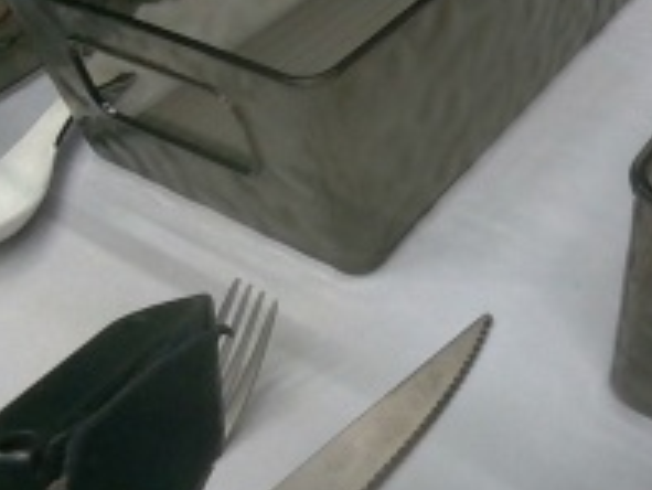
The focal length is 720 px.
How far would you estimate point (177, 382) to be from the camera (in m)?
0.08

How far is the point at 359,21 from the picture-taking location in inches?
13.94

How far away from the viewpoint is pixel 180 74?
22.4 cm

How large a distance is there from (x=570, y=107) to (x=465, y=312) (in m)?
0.11

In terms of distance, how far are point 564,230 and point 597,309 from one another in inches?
1.43

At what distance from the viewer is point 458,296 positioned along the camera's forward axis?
0.23 m

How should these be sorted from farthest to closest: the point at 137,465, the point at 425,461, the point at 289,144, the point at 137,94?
the point at 137,94
the point at 289,144
the point at 425,461
the point at 137,465

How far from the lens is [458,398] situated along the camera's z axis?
199 mm

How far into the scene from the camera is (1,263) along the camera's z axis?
28.4 centimetres

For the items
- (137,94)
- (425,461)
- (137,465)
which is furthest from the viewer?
(137,94)

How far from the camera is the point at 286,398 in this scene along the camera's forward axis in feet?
0.70

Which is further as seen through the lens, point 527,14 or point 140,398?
point 527,14

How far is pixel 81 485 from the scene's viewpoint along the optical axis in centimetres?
6.5

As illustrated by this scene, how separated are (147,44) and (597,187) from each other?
0.15m

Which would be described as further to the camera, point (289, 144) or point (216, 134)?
point (216, 134)

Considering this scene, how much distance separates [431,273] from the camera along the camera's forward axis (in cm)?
23.6

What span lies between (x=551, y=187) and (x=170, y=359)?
20.1cm

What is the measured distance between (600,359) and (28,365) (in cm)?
17.8

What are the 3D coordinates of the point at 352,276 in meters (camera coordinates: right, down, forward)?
(0.010, 0.011, 0.242)

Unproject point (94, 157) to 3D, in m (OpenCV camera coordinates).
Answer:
(-0.093, -0.035, 0.320)

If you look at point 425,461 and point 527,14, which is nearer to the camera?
point 425,461

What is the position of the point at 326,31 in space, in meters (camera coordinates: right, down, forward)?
(0.002, -0.101, 0.353)

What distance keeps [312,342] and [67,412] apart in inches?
6.30
